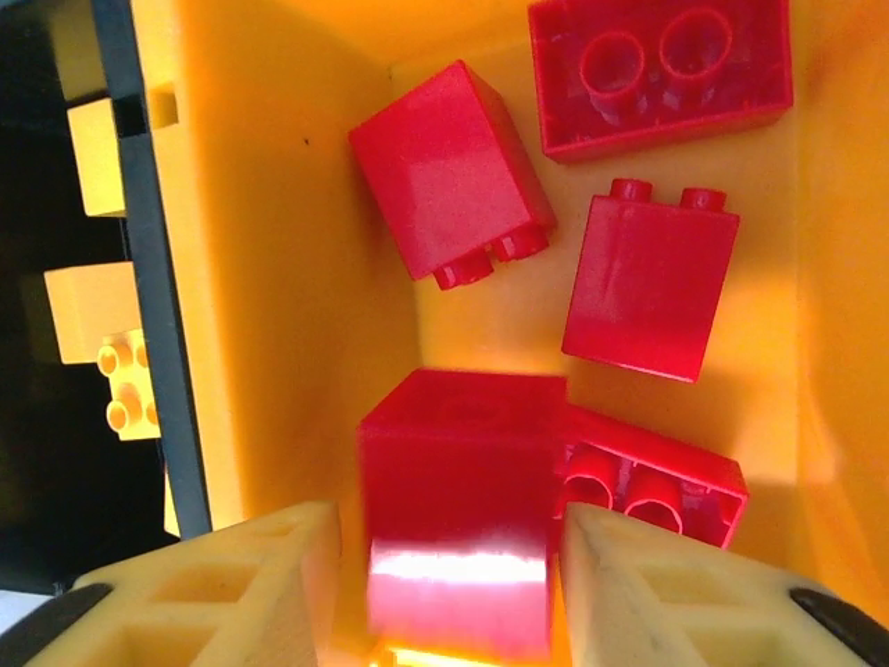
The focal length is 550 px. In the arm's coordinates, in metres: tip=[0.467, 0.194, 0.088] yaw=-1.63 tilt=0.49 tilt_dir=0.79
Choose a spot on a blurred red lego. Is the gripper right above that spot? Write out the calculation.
Blurred red lego: pixel (459, 513)
Where the gripper would land: (449, 528)
Error right in the picture ≈ 0.004 m
Error up in the picture ≈ 0.005 m
Picture right, in the arm's axes = (cos(yaw), sin(yaw)) = (cos(-1.63), sin(-1.63)) = (-0.059, -0.998)
Picture up, in the arm's axes = (-sin(yaw), cos(yaw)) = (0.998, -0.059)
Move = error right · picture right + error up · picture up = 0.004 · (-0.059, -0.998) + 0.005 · (0.998, -0.059) = (0.005, -0.004) m
Goal = tip + move = (0.467, 0.194) + (0.005, -0.004) = (0.472, 0.190) m
Distance to move = √(0.005² + (-0.004)²) = 0.006 m
Lined up (within 0.02 m)? 0.006 < 0.02, so yes
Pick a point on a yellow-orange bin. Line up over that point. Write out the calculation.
Yellow-orange bin: pixel (263, 278)
Where the gripper would land: (449, 528)
Error right in the picture ≈ -0.039 m
Error up in the picture ≈ 0.042 m
Picture right, in the arm's axes = (cos(yaw), sin(yaw)) = (cos(-1.63), sin(-1.63)) = (-0.059, -0.998)
Picture up, in the arm's axes = (-sin(yaw), cos(yaw)) = (0.998, -0.059)
Move = error right · picture right + error up · picture up = -0.039 · (-0.059, -0.998) + 0.042 · (0.998, -0.059) = (0.044, 0.036) m
Goal = tip + move = (0.467, 0.194) + (0.044, 0.036) = (0.511, 0.230) m
Distance to move = √(0.044² + 0.036²) = 0.057 m
Lined up to begin with (within 0.02 m)? 0.057 ≥ 0.02, so no
